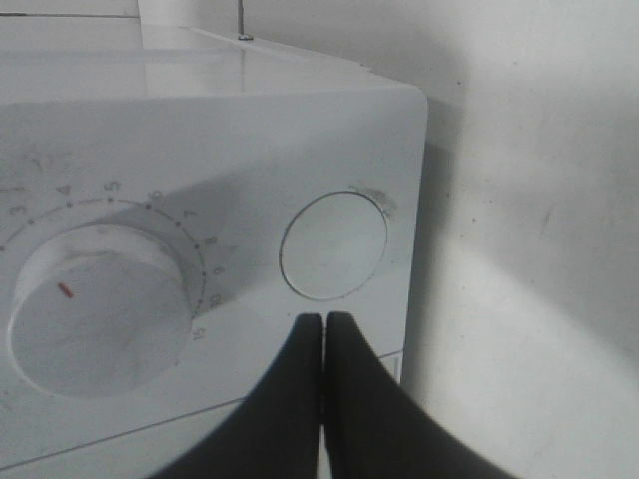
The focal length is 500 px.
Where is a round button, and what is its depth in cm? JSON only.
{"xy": [331, 246], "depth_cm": 14.8}
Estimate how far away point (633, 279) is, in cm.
11.3
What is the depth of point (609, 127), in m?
0.114
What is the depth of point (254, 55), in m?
0.210
